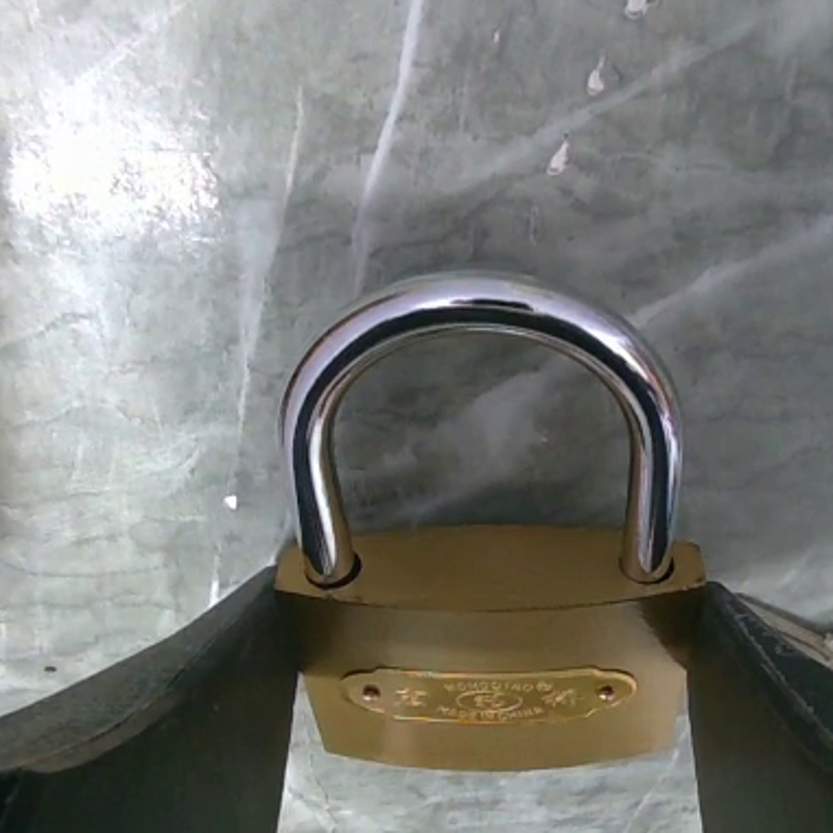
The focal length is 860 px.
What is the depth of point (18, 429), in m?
0.128
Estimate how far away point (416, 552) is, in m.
0.137
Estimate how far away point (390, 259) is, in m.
0.115
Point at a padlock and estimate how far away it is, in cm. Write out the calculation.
Position in the image: (477, 646)
Endpoints: (298, 521), (674, 521)
Apparent span = 674 − 298 = 376 px
Real span ≈ 5.4 cm
Depth = focal length × real span ÷ apparent span = 860 × 5.4 ÷ 376 = 12.4 cm
